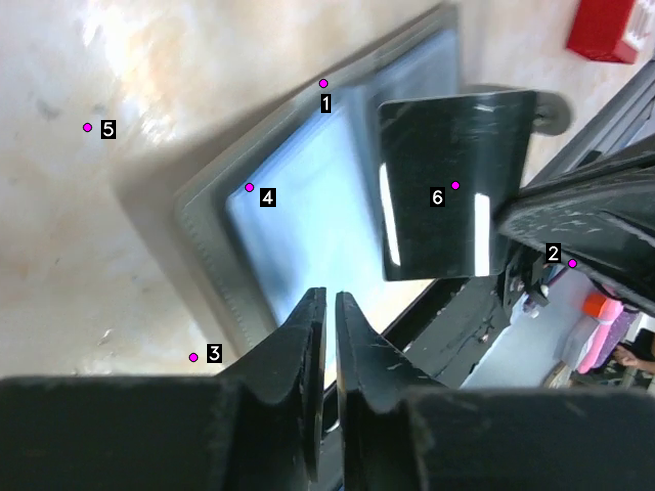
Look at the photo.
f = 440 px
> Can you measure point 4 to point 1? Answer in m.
0.051
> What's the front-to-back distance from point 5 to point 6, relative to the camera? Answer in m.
0.062
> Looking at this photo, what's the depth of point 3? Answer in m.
0.161
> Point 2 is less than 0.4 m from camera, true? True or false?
true
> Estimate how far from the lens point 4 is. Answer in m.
0.137
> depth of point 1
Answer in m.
0.158
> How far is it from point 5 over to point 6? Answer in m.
0.125
